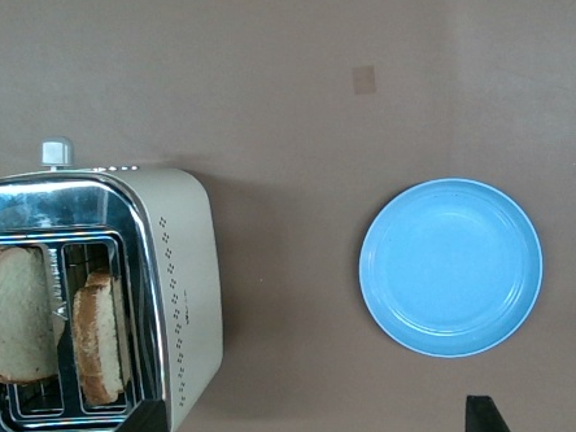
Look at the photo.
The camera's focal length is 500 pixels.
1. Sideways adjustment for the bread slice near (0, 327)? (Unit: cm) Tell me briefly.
24.8 centimetres to the left to line up with the bread slice near (0, 327).
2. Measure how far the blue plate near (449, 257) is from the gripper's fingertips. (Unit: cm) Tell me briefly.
Approximately 41.3 centimetres.
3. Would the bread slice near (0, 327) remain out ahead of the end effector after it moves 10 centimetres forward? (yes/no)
yes
